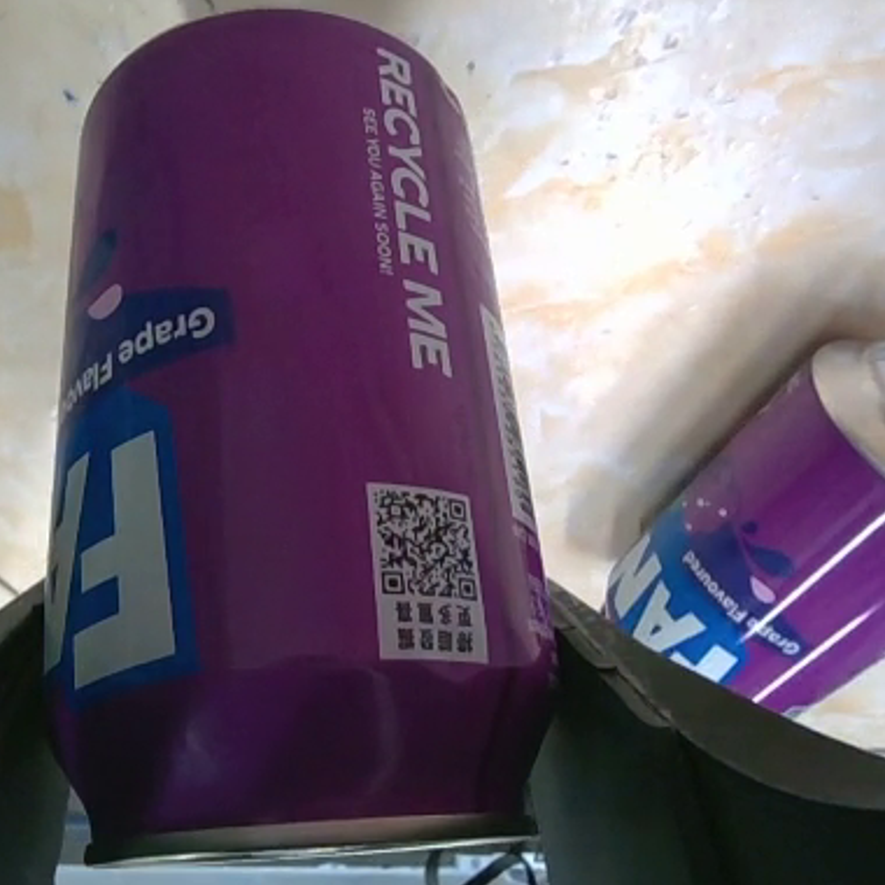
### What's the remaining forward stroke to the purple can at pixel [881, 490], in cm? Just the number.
3.8

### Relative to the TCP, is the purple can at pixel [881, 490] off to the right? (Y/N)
Y

